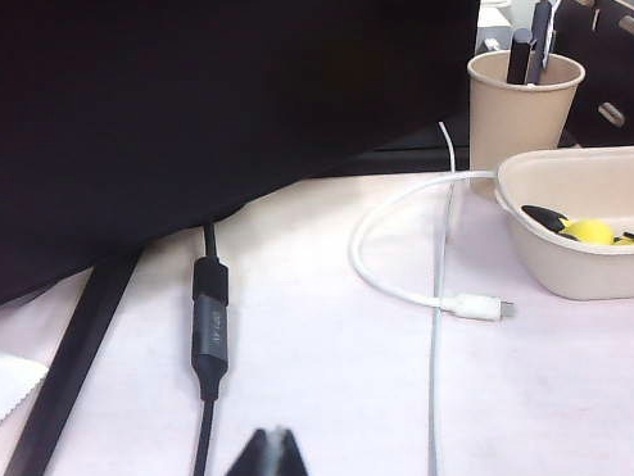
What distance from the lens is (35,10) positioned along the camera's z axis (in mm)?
230

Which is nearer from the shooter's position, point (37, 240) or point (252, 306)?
point (37, 240)

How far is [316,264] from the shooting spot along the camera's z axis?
0.366m

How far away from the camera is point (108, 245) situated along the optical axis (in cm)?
30.7

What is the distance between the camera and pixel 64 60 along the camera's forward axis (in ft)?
0.808

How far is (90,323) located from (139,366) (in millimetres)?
45

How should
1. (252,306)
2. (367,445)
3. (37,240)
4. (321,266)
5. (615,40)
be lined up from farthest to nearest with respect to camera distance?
(615,40) > (321,266) > (252,306) > (37,240) > (367,445)

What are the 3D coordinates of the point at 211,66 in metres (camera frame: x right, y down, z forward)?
(-0.052, -0.085, 0.287)

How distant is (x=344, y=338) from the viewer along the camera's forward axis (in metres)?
0.312

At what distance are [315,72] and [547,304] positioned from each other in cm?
18.6

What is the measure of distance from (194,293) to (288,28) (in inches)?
5.87

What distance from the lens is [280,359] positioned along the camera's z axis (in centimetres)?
30.1

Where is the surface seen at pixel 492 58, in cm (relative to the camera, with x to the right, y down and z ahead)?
(12.3, -12.6, 40.1)

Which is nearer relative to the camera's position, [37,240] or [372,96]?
[37,240]

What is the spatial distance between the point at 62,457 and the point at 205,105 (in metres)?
0.175

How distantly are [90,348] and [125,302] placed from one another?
3.8cm

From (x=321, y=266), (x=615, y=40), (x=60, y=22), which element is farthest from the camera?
(x=615, y=40)

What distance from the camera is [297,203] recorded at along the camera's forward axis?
427 millimetres

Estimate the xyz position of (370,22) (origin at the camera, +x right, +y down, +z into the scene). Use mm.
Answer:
(31, -125, 332)

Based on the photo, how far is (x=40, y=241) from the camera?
0.926 ft

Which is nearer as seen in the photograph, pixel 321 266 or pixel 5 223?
pixel 5 223

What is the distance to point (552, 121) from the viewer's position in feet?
1.240

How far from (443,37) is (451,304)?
176 millimetres
